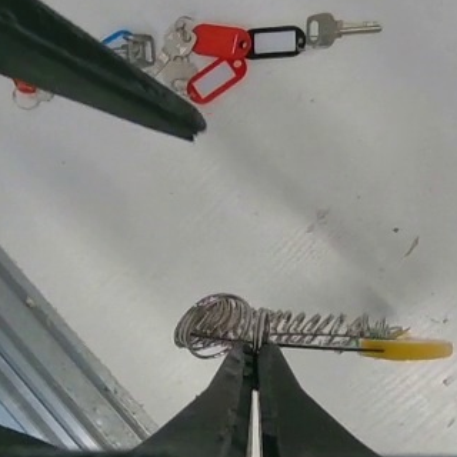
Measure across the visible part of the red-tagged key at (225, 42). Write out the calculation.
Actual size ≈ 3.9 cm
Endpoints: (197, 39), (250, 45)
Size in the image = √((250 - 197)² + (45 - 39)²) = 53 px
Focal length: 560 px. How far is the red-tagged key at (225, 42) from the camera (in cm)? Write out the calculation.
Depth = focal length · actual size / size in the image = 560 · 3.9 / 53 = 41.2 cm
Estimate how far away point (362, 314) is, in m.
0.40
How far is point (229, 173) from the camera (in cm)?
41.0
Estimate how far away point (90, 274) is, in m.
0.43
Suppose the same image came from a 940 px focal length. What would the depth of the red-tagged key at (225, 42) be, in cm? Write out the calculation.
Depth = focal length · actual size / size in the image = 940 · 3.9 / 53 = 69.2 cm
